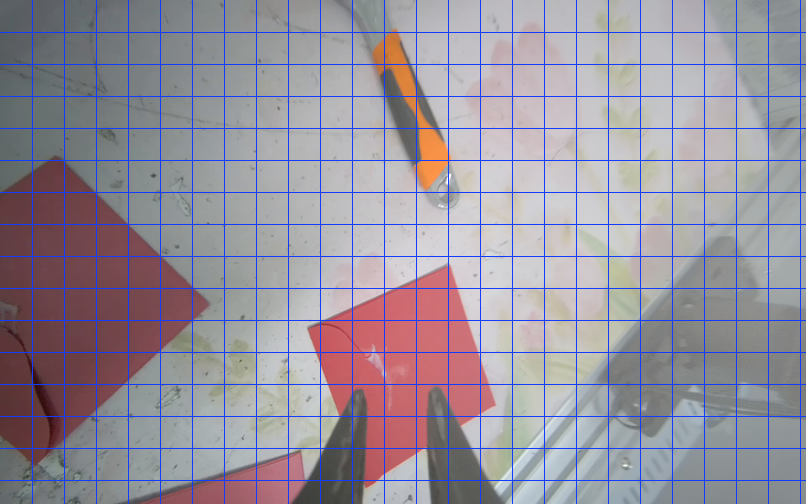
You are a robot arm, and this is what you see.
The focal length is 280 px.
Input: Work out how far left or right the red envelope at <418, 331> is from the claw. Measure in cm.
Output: 1.6 centimeters to the right.
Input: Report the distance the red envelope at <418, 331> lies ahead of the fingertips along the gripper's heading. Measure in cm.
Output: 9.6 centimeters.
